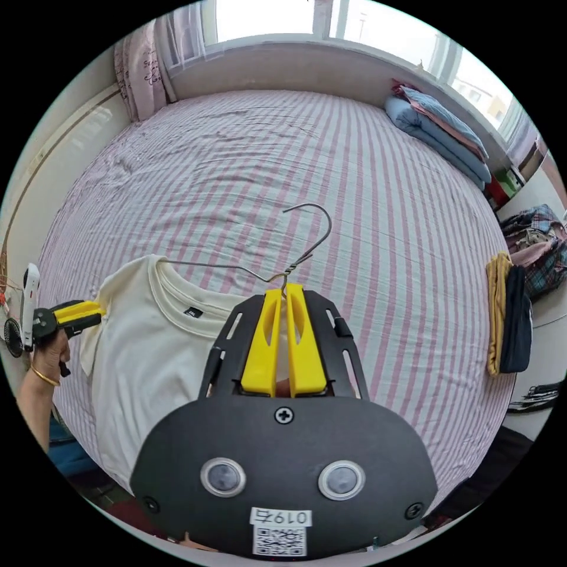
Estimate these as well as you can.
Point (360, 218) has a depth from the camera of 9.9 inches.
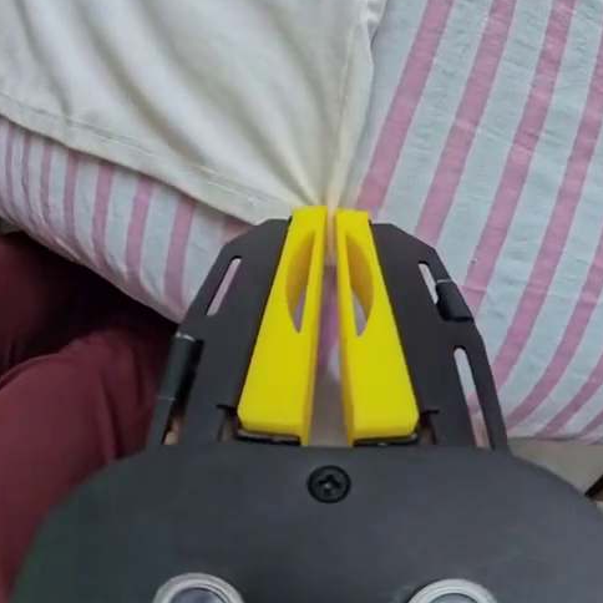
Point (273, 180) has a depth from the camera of 6.9 inches.
